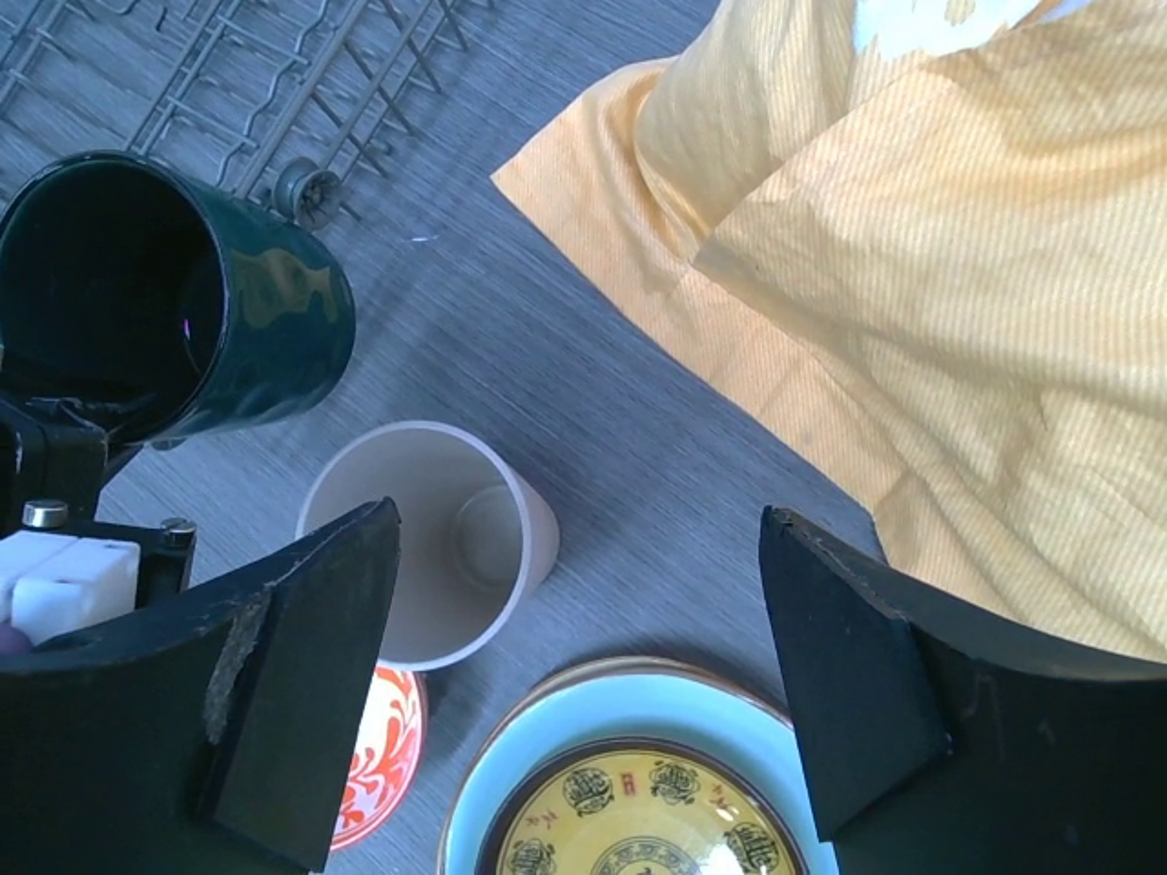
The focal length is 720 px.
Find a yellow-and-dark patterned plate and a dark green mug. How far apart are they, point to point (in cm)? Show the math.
Yellow-and-dark patterned plate: pixel (629, 806), depth ≈ 32.4 cm
Dark green mug: pixel (172, 314), depth ≈ 28.0 cm
Difference across the image ≈ 28.4 cm
Depth difference = 32.4 - 28.0 = 4.4 cm
Total distance = √(difference across the image² + depth difference²) = √(28.4² + 4.4²) = 28.7 cm
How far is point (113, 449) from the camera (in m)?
0.205
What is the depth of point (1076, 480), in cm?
23.4
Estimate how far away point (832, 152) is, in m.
0.226
